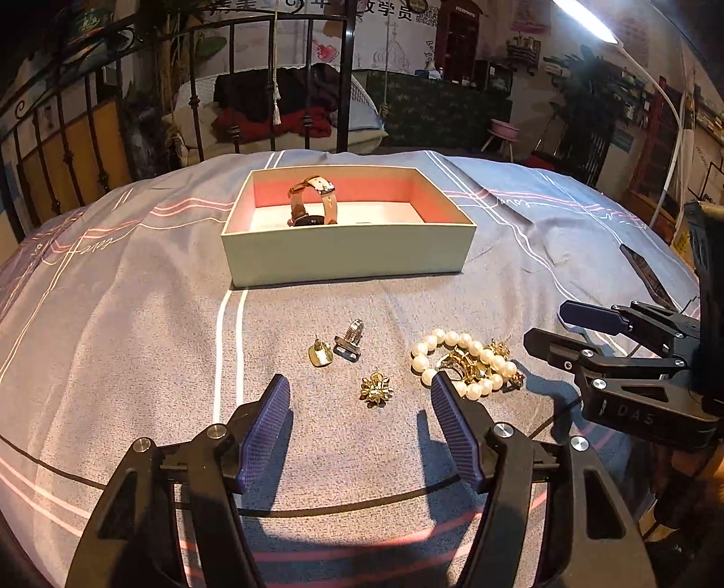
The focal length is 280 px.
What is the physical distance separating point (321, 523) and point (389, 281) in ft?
0.570

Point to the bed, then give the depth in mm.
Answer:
[136,317], 163 mm

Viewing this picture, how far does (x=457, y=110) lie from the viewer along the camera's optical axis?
211.0 centimetres

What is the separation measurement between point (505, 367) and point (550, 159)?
222.1 cm

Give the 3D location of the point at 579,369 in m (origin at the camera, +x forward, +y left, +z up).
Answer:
(0.108, -0.112, -0.033)

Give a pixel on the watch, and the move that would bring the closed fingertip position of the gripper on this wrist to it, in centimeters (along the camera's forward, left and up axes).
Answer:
(312, 206), offset (17.6, 5.7, 14.9)

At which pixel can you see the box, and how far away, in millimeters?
(349, 251), 200 millimeters

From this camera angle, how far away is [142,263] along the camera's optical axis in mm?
205

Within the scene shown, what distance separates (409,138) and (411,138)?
0.022 m

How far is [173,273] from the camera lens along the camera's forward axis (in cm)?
19.7

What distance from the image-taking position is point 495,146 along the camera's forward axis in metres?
2.420

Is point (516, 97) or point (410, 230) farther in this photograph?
point (516, 97)

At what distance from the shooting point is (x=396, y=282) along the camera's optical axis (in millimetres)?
217

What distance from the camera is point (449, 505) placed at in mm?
95

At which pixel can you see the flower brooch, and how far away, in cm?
(376, 389), 14.6 cm

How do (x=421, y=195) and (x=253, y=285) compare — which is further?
(x=421, y=195)

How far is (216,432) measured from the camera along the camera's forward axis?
0.069 meters

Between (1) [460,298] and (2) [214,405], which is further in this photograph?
(1) [460,298]

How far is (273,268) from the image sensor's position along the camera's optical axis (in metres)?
0.196

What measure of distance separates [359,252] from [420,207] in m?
0.145

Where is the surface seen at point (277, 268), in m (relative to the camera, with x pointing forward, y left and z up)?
(0.197, 0.062, 0.027)
